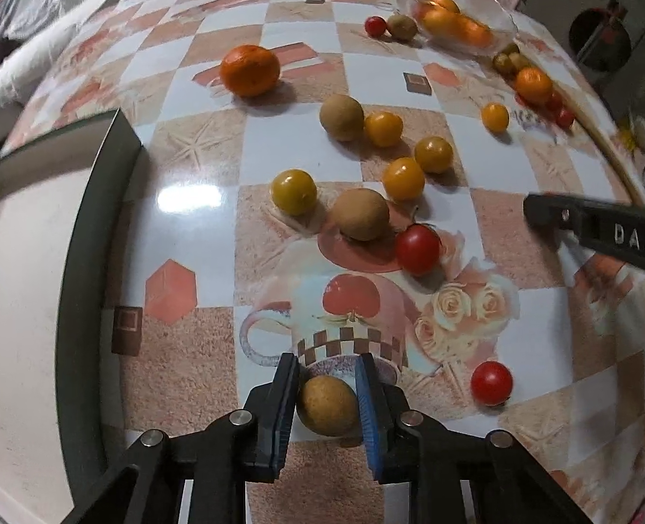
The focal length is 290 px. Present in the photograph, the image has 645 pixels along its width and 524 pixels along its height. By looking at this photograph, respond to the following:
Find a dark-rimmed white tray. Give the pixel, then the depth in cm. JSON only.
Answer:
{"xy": [85, 256], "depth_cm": 11.2}

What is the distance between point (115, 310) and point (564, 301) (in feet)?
0.86

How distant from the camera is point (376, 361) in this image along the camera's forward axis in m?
0.13

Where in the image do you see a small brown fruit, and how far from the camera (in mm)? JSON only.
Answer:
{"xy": [328, 405], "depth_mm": 99}

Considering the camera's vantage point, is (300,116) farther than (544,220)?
Yes

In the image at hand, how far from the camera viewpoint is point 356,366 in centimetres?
11.1

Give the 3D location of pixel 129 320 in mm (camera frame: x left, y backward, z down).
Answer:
(98, -125, 28)

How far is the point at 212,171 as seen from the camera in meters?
0.15

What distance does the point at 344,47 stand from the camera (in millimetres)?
192

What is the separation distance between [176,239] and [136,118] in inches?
4.50

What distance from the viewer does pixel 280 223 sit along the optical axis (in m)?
0.14

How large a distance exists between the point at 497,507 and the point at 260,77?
0.697 feet

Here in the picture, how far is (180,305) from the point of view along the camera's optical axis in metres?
0.13

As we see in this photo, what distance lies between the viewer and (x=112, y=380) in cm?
11.5

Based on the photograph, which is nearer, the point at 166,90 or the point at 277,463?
the point at 277,463

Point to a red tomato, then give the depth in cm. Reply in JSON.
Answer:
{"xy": [492, 383], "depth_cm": 10.8}

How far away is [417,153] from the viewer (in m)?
0.15

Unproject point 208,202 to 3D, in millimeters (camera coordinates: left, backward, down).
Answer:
(60, -145, -32)

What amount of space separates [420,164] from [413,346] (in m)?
0.10

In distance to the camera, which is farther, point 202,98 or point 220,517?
point 202,98
